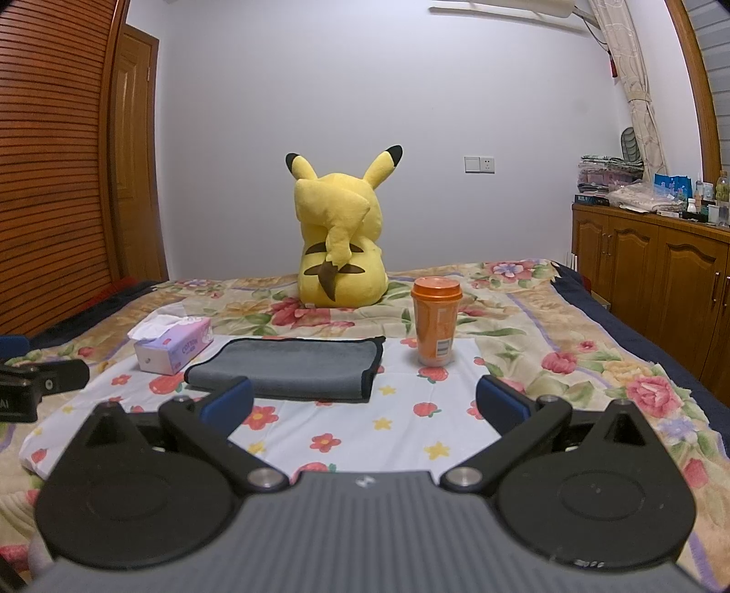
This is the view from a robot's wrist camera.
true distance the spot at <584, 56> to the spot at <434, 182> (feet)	4.6
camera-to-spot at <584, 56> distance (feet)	4.5
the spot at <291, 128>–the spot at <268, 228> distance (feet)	2.0
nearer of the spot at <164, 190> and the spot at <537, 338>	spot at <537, 338>
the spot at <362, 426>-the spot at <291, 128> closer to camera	spot at <362, 426>
